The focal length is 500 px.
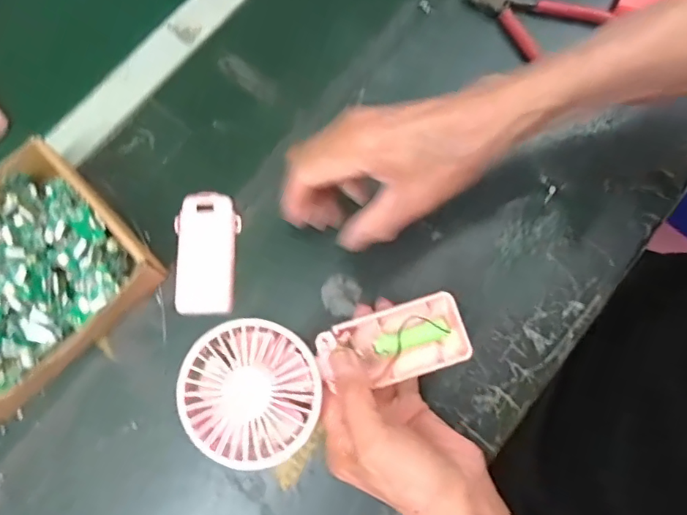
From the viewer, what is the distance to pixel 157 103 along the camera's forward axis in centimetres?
42.6

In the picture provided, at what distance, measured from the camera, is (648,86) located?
1.070 ft

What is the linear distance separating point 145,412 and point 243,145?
0.762 ft

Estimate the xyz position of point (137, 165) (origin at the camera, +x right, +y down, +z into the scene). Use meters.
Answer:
(-0.176, -0.078, 0.420)

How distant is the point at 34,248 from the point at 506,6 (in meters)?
0.45

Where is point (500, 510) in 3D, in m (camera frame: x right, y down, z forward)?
(0.092, 0.150, 0.307)

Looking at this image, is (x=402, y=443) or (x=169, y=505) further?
(x=169, y=505)

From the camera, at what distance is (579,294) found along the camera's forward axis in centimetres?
40.4

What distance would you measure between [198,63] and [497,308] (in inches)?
12.80

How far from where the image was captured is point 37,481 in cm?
35.6

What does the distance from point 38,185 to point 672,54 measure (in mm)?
446

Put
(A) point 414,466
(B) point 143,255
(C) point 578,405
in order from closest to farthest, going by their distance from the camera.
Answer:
(A) point 414,466 → (B) point 143,255 → (C) point 578,405

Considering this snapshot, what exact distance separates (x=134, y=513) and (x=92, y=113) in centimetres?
32.6

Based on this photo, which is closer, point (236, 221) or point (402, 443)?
point (402, 443)

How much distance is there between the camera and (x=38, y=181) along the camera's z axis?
0.38 meters

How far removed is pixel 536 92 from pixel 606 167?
0.16 metres

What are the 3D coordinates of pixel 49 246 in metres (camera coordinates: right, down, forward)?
(-0.227, -0.009, 0.374)

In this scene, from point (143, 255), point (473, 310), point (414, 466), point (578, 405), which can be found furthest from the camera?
point (578, 405)

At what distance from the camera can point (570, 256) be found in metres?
0.41

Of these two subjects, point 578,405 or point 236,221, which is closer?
point 236,221

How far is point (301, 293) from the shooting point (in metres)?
0.41

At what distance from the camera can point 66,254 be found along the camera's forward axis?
0.37 metres

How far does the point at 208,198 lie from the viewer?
0.40 meters
